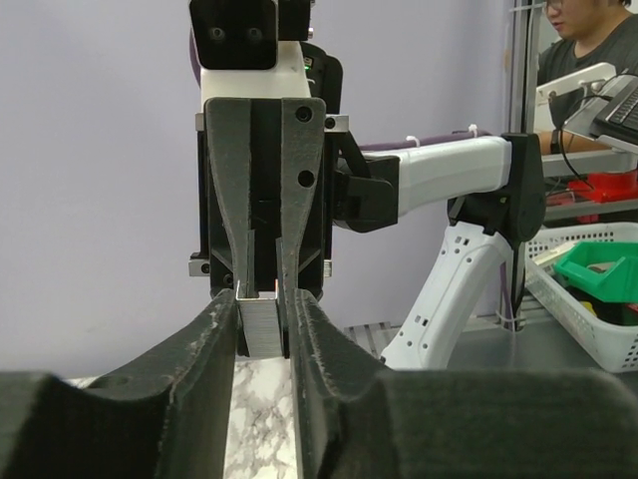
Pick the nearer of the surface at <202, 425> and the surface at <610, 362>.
the surface at <202, 425>

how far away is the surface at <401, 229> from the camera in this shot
76.1 centimeters

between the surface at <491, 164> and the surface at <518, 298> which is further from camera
the surface at <518, 298>

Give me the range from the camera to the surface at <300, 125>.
20.4 centimeters

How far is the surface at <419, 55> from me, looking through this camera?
65.3 centimeters

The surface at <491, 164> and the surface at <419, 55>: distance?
27.9 centimeters

